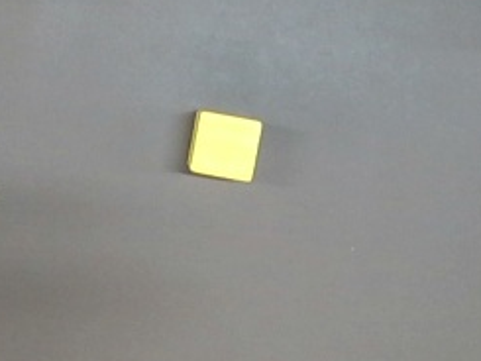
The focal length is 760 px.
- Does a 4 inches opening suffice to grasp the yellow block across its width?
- yes
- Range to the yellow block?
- approximately 23.9 inches
